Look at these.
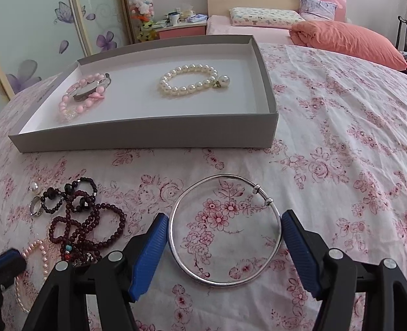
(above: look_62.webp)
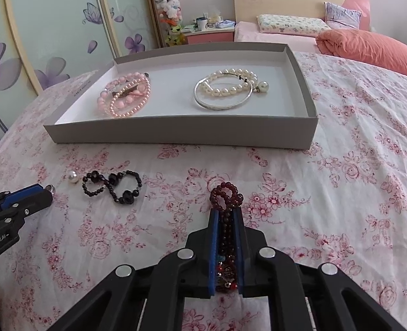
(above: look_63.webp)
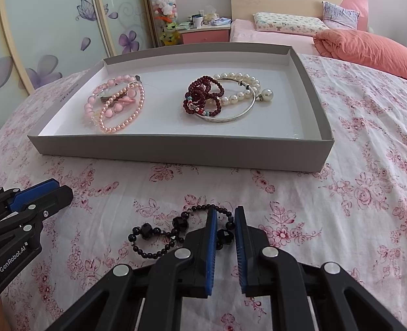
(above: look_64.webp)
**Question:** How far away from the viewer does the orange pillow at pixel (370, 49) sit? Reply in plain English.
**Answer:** I'd estimate 0.640 m.

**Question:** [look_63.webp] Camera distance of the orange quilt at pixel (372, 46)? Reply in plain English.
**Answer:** The depth is 0.637 m.

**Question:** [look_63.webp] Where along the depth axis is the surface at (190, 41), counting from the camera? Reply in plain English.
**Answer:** 1.667 m from the camera.

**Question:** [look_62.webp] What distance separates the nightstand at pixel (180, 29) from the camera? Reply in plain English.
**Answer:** That's 1.529 m.

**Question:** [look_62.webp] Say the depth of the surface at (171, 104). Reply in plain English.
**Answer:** The depth is 0.204 m.

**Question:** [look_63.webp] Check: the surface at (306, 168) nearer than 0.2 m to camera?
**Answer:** Yes

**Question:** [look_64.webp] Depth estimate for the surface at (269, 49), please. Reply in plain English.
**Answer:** The camera is 0.246 m from the surface at (269, 49).

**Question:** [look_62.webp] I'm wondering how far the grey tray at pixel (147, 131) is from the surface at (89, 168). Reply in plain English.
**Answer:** Roughly 0.069 m.

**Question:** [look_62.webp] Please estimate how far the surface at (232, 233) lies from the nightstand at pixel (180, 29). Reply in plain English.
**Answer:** 1.925 m or so.

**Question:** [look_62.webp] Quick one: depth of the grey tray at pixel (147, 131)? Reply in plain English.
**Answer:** Estimated at 0.149 m.

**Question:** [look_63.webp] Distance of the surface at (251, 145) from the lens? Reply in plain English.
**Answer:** Approximately 0.167 m.

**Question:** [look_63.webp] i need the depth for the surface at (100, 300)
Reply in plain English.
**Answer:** Somewhere near 0.050 m.

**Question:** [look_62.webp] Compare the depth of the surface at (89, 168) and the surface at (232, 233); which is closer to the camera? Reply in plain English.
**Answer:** The surface at (232, 233), by the look of it.

